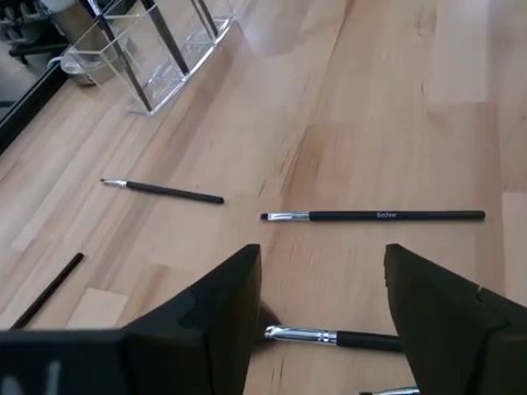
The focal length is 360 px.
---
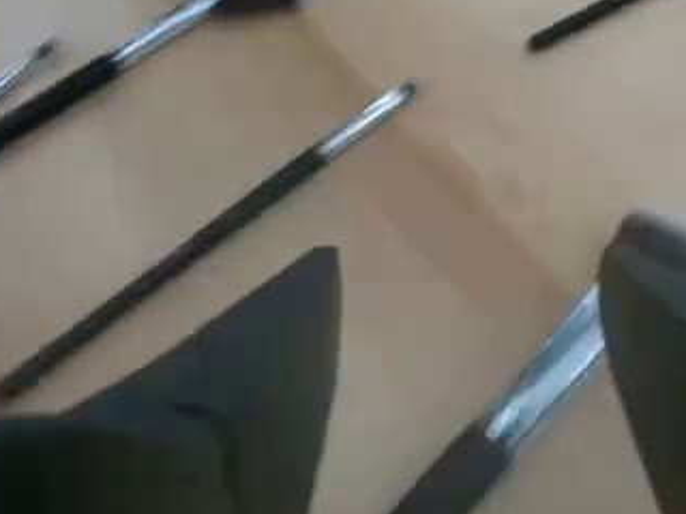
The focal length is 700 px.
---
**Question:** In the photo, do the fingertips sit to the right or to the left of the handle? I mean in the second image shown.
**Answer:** right

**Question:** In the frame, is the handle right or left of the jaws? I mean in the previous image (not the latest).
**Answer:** right

